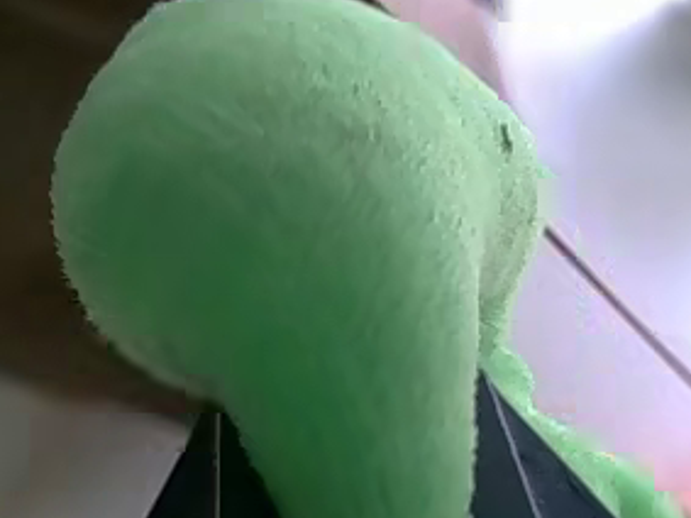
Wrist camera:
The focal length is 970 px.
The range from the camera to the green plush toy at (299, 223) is 67 millimeters.
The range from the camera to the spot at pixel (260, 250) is 67 millimeters.
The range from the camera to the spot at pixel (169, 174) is 70 millimeters.
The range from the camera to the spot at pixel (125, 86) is 75 millimeters.
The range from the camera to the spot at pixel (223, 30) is 76 millimeters.
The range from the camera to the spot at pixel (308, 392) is 65 millimeters.
